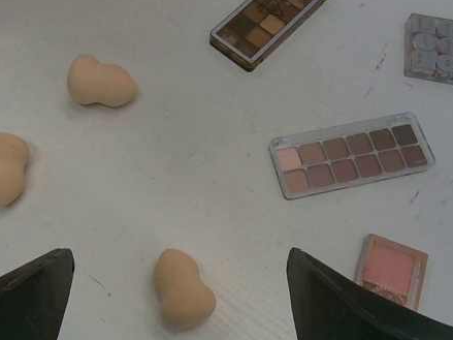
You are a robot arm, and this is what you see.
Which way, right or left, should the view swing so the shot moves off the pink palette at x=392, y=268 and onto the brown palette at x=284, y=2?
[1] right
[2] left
[2] left
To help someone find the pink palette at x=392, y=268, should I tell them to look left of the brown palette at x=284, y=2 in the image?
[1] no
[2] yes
[1] no
